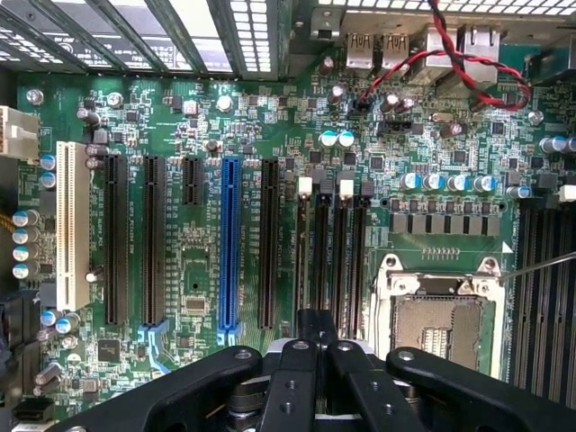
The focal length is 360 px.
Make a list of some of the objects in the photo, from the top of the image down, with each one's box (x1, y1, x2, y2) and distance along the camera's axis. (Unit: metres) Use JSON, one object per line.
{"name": "cylindrical capacitor", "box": [327, 85, 345, 105], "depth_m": 0.179}
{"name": "cylindrical capacitor", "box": [394, 97, 416, 113], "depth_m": 0.181}
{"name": "white plastic connector", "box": [0, 106, 40, 159], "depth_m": 0.169}
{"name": "cylindrical capacitor", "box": [76, 108, 101, 127], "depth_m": 0.181}
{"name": "cylindrical capacitor", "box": [539, 136, 567, 154], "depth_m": 0.191}
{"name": "white PCI slot", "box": [56, 141, 90, 310], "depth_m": 0.175}
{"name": "black RAM slot", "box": [103, 155, 129, 325], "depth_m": 0.185}
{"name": "cylindrical capacitor", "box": [40, 155, 56, 171], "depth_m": 0.181}
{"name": "black expansion slot", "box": [142, 156, 166, 326], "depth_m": 0.182}
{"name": "blue expansion slot", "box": [217, 157, 241, 346], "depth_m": 0.185}
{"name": "black RAM slot", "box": [182, 157, 204, 206], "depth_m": 0.183}
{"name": "black RAM slot", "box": [258, 159, 279, 328], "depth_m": 0.186}
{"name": "cylindrical capacitor", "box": [400, 173, 419, 190], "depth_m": 0.188}
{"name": "cylindrical capacitor", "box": [446, 175, 467, 192], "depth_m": 0.188}
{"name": "cylindrical capacitor", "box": [472, 176, 496, 193], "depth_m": 0.188}
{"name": "cylindrical capacitor", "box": [506, 186, 531, 199], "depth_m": 0.189}
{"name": "cylindrical capacitor", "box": [13, 210, 40, 227], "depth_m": 0.183}
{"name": "cylindrical capacitor", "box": [12, 227, 40, 245], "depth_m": 0.182}
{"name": "cylindrical capacitor", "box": [55, 312, 80, 334], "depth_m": 0.187}
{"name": "cylindrical capacitor", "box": [34, 363, 62, 386], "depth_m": 0.192}

